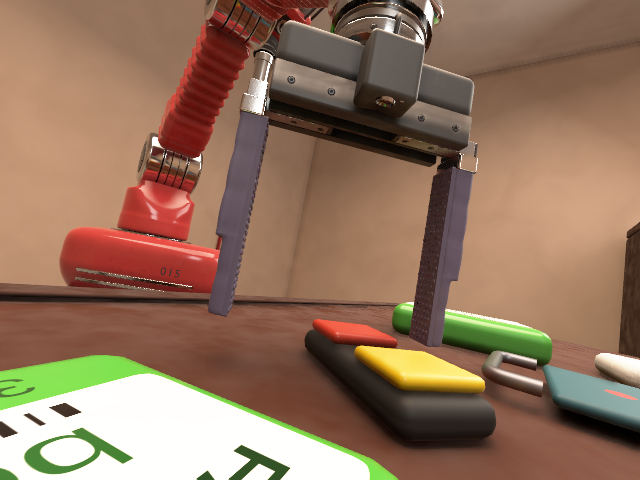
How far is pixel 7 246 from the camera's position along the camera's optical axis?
1476mm

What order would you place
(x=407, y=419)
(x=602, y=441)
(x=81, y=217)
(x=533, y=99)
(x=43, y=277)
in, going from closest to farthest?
(x=407, y=419) → (x=602, y=441) → (x=43, y=277) → (x=81, y=217) → (x=533, y=99)

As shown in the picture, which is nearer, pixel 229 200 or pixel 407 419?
pixel 407 419

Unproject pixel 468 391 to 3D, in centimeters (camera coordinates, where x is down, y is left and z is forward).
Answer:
(6.9, -6.8, 13.8)

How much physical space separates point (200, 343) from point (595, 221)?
256.3cm

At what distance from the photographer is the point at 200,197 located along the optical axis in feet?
7.560

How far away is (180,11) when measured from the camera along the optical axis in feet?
6.761

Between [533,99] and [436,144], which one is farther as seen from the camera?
[533,99]

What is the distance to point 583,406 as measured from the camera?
0.561ft

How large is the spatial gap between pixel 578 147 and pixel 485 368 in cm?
260.1

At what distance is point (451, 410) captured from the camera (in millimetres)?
126

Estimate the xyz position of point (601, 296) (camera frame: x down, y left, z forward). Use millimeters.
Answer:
(350, -1741, 1875)

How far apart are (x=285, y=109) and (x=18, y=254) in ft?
6.516

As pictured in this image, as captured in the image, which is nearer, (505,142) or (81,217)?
(81,217)

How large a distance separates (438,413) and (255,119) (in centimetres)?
17.5

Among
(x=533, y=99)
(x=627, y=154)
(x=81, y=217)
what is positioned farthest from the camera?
(x=533, y=99)

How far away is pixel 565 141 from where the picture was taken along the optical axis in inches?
83.72

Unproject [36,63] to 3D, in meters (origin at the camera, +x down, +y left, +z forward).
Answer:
(-0.876, 1.407, 1.504)

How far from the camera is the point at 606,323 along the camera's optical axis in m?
1.840

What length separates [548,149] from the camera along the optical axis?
217.3 cm

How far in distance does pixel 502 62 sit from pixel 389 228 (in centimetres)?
156.5

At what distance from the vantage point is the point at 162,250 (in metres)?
0.601

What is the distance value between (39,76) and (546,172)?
3.098 m
